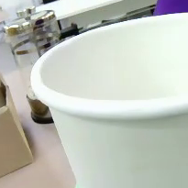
Q1. Quick one: how much further out is the surface at (69, 183) than the cup at (173, 136), in millimetres? Answer in a sentence.
A1. Measured from the camera, the surface at (69, 183) sits behind the cup at (173, 136) by 322 millimetres.

Q2. Guess how far the surface at (90, 9) is from the lens. Use millimetres. Answer in a sentence.
A2. The surface at (90, 9) sits 1528 millimetres from the camera.

Q3. How much distance lies between the cup at (173, 136) and the surface at (90, 9), point to point, in millimetres? Answer in a sentence.
A3. The surface at (90, 9) lies at a distance from the cup at (173, 136) of about 1514 millimetres.

Q4. is the camera less than 90 millimetres away from the surface at (166, 46)
Write 1 for yes and 0 for no.
A4. 0

Q5. how far away is the surface at (112, 4) from the camera in this shot
Use millimetres. Answer in a sentence.
A5. In this image, the depth of the surface at (112, 4) is roughly 1552 millimetres.

